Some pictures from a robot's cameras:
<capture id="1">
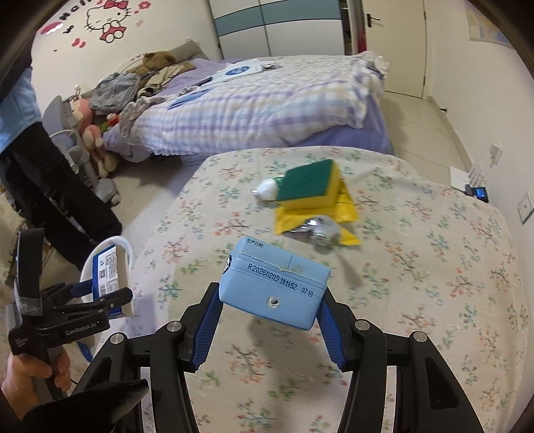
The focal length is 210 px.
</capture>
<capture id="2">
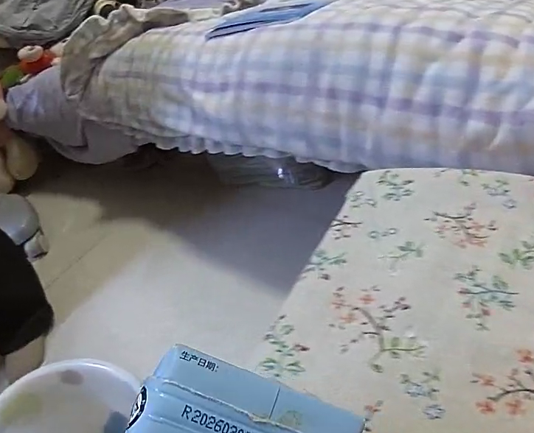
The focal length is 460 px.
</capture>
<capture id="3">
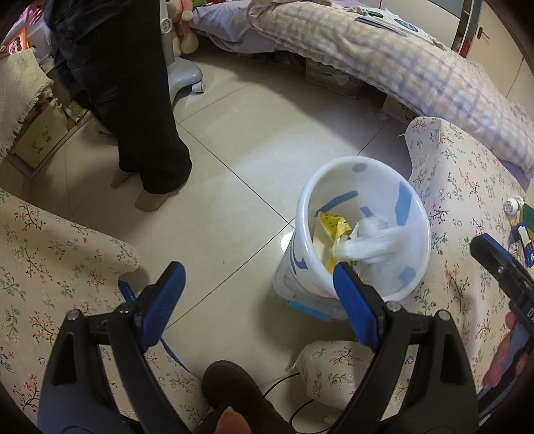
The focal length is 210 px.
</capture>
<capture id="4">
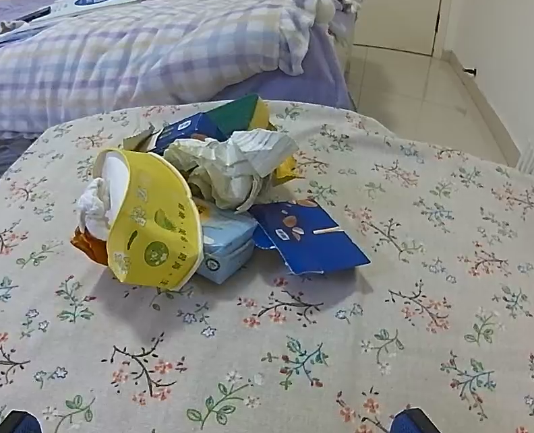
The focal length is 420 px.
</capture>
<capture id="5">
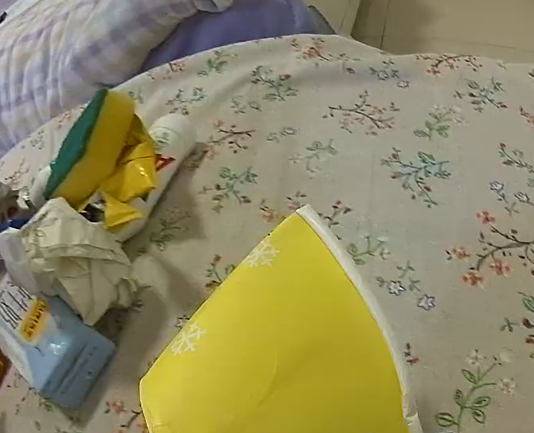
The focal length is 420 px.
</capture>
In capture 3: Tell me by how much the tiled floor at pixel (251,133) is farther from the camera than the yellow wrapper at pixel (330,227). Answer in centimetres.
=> About 36 cm further away.
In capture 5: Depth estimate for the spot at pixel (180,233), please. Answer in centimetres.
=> Around 28 cm.
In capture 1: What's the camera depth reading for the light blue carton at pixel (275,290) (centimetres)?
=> It's about 10 cm away.
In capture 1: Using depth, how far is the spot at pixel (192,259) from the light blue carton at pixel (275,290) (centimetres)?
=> ~24 cm
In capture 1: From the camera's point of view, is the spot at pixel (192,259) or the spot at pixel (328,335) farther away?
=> The spot at pixel (192,259) sits farther back.
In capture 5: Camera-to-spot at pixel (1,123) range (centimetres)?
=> Estimated at 58 cm.
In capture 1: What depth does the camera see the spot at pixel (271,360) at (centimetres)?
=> Approximately 20 cm.
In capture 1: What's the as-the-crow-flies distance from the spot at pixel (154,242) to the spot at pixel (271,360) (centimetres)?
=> Just about 29 cm.
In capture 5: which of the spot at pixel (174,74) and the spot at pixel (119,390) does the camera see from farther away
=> That's the spot at pixel (174,74).
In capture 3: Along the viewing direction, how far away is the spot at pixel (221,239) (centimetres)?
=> Roughly 52 cm from the viewpoint.
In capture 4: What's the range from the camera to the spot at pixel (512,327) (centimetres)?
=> Looks like 29 cm.
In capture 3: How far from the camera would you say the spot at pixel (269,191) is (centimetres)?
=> The depth is 57 cm.
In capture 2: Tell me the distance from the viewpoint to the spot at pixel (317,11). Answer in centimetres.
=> 62 cm from the camera.
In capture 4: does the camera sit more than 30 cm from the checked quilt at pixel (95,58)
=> Yes.
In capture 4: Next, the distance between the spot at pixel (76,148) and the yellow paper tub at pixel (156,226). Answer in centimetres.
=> Somewhere around 30 cm.
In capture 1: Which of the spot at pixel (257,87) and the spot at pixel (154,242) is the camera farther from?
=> Farther: the spot at pixel (257,87)
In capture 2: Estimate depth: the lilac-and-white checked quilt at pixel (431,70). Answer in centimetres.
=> It's 47 cm away.
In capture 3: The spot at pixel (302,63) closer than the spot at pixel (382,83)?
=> No.
